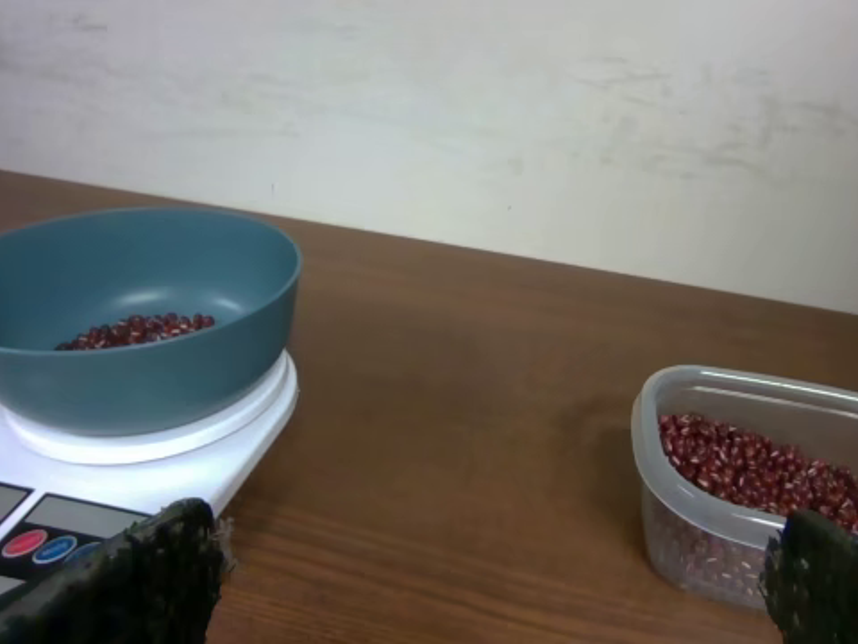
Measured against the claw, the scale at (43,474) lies left.
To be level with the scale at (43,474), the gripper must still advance 15cm.
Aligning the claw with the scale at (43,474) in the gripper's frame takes 22cm left and 11cm down.
